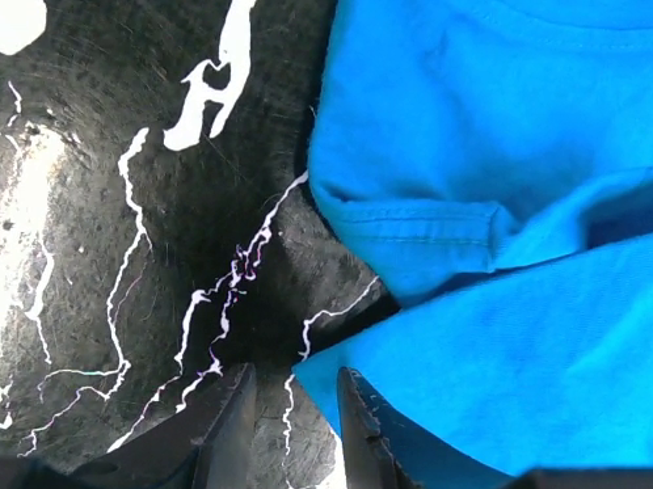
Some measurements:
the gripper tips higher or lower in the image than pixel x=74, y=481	Higher.
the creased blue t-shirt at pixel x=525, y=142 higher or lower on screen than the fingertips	Higher.
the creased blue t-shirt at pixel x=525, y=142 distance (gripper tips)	3.8 inches.
